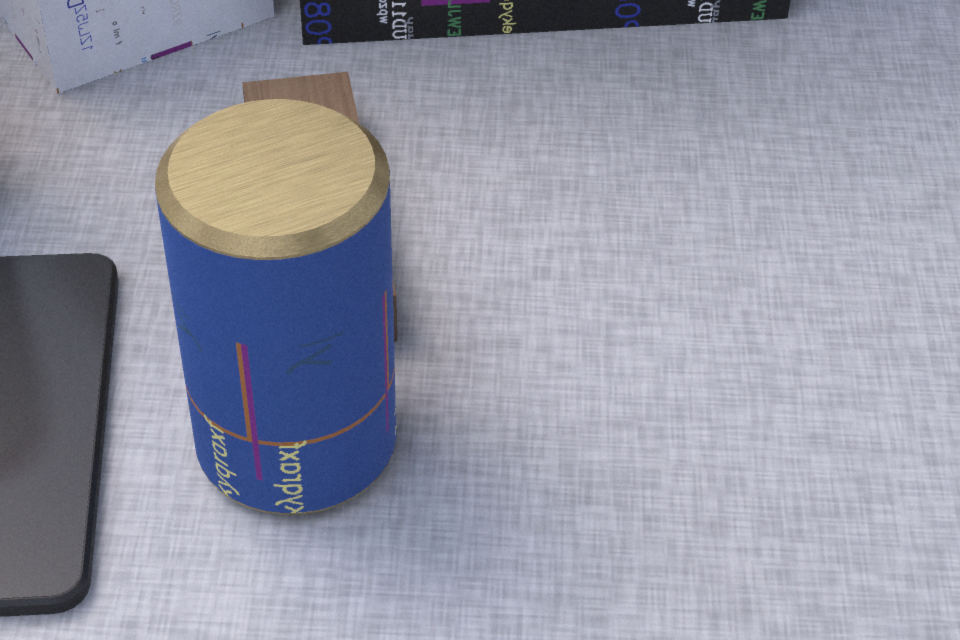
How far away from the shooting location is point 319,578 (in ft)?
1.79

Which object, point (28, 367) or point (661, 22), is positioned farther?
point (661, 22)

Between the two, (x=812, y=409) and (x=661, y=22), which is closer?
(x=812, y=409)

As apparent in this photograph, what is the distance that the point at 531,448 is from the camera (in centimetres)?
58.2

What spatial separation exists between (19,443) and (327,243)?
0.15 metres

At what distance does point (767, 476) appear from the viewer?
22.68 inches

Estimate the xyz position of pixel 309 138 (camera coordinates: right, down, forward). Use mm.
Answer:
(-49, -52, 502)

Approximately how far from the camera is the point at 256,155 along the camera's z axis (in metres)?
0.50

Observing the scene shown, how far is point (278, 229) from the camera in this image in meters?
0.48

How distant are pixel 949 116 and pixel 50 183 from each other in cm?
35.4

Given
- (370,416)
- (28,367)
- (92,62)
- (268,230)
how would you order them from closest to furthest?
(268,230) → (370,416) → (28,367) → (92,62)

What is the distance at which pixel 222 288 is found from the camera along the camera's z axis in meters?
0.49

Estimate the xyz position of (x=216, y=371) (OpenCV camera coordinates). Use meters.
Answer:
(-0.077, 0.015, 0.515)

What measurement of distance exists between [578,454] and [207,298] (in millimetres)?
149

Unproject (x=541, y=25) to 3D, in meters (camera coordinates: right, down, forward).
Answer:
(0.026, -0.123, 0.734)

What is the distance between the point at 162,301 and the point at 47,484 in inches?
3.66

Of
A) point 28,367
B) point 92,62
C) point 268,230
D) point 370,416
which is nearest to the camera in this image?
point 268,230

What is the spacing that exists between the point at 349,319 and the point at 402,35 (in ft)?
0.84

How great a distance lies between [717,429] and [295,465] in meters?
0.14

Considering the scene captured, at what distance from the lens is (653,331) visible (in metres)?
0.62

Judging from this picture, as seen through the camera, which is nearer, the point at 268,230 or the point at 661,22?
the point at 268,230

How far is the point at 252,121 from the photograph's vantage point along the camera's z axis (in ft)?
1.66

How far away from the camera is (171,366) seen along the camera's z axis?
60.5 centimetres
